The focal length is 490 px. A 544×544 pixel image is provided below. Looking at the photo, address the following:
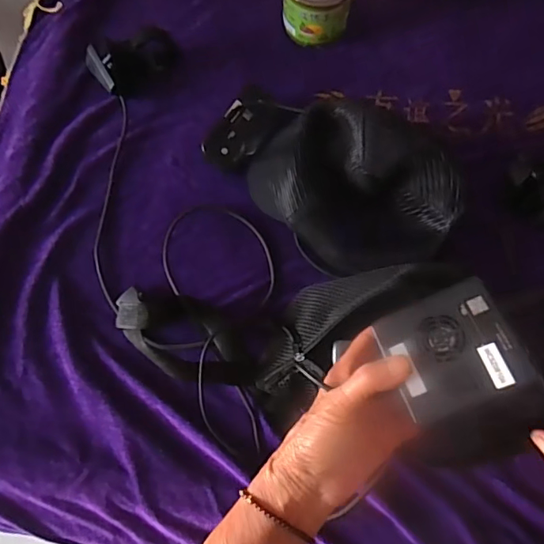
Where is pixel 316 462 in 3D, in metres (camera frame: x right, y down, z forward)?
(0.028, 0.122, 0.310)

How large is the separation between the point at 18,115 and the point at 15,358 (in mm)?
299

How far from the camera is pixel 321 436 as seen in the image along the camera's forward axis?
310mm

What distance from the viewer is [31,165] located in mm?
563

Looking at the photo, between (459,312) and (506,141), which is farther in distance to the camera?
(506,141)

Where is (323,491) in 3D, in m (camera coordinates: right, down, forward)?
(0.033, 0.141, 0.313)

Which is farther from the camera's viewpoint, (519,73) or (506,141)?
(519,73)

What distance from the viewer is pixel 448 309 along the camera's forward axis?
0.31 m

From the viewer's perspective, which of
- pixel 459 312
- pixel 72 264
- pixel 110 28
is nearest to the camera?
pixel 459 312

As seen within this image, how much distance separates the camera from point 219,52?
0.61 meters

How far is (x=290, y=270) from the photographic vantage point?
0.53m

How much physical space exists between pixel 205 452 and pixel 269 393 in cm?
8.3

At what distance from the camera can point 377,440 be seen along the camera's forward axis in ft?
1.05

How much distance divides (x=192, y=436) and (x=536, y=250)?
41.0 cm

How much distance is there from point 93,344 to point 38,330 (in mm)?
64

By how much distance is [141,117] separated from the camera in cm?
58.1

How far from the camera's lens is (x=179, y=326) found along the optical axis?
1.645 ft

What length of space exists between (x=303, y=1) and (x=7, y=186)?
399mm

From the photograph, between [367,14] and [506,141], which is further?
[367,14]

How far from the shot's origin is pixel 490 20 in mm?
624

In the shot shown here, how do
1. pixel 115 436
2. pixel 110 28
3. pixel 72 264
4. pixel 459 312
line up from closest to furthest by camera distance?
1. pixel 459 312
2. pixel 115 436
3. pixel 72 264
4. pixel 110 28

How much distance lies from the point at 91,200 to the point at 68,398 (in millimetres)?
221

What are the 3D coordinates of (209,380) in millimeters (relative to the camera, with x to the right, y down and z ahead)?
(-62, 109, 487)
